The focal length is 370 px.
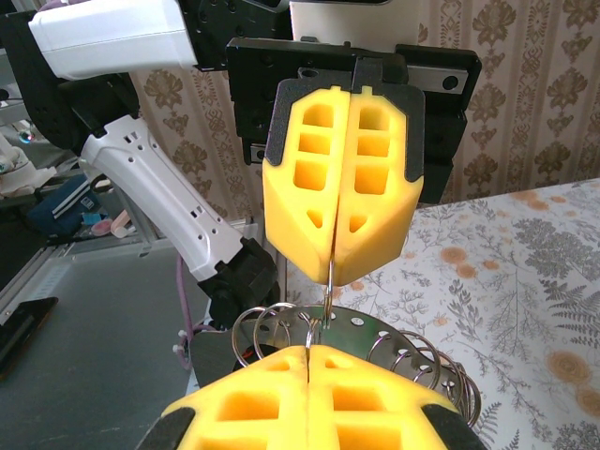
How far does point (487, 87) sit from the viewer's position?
65.1 centimetres

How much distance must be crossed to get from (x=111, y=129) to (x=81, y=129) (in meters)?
0.03

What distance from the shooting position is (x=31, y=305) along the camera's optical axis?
2.138ft

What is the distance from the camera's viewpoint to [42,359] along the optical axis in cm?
56.0

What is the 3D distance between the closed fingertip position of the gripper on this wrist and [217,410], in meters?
0.03

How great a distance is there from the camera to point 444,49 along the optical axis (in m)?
0.15

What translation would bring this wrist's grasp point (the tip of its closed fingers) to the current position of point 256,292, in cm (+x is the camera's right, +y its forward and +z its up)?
(-5.6, 34.0, -4.5)

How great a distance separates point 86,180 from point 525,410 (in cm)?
101.6

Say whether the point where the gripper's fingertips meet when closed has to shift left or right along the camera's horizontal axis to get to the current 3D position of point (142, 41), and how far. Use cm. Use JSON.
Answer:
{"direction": "left", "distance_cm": 12.0}

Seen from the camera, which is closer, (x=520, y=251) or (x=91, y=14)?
(x=91, y=14)

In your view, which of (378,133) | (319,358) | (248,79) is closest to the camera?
(319,358)

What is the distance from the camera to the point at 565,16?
0.59 meters

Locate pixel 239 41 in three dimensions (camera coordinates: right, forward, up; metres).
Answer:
(-0.025, 0.145, 0.073)

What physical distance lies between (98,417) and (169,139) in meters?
0.47

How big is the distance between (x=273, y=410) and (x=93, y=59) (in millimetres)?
341

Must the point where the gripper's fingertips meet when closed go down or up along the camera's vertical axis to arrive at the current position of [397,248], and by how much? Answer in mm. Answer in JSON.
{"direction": "up", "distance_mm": 27}

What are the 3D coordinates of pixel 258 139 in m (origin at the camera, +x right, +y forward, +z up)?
(-0.021, 0.172, 0.040)

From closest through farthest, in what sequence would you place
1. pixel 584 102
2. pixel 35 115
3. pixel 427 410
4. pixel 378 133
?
1. pixel 427 410
2. pixel 378 133
3. pixel 35 115
4. pixel 584 102

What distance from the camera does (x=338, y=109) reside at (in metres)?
0.12

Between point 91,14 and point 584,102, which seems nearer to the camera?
point 91,14

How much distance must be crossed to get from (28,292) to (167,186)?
20.98 inches

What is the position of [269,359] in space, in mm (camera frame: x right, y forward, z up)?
(-8, 83, -31)

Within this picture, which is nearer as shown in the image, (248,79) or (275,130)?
(275,130)

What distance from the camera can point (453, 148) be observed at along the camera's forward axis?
163mm

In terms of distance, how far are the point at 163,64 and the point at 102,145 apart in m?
0.14

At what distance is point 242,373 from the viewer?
7.7 cm

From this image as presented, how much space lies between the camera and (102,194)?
81.7 centimetres
